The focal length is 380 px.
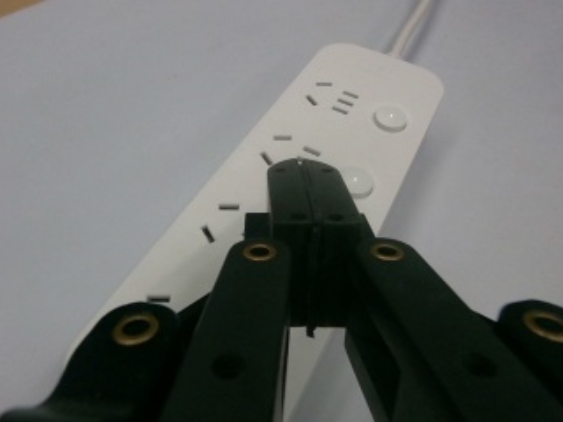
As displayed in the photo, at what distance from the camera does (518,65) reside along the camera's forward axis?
10.05 inches

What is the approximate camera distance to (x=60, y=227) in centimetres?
17.4

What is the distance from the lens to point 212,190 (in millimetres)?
152

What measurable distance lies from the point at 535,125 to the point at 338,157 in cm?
13.9

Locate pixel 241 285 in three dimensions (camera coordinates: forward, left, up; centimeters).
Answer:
(6.7, 0.7, -1.3)

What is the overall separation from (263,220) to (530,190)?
16.6 centimetres

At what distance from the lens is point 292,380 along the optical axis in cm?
10.4

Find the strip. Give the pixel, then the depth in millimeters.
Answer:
[354,95], 186 millimeters

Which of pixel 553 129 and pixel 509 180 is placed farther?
pixel 553 129

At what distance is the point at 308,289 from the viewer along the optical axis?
0.280 ft

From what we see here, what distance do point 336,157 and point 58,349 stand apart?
135 millimetres

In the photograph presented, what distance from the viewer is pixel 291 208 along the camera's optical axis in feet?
0.283

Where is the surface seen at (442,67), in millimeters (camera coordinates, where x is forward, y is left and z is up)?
(252, -106, 94)

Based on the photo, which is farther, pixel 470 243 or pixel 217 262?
pixel 470 243

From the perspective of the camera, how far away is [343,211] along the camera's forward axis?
85 mm

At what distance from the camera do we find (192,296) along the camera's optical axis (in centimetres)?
12.7

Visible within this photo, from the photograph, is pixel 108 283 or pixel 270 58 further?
pixel 270 58

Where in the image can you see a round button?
(358,185)
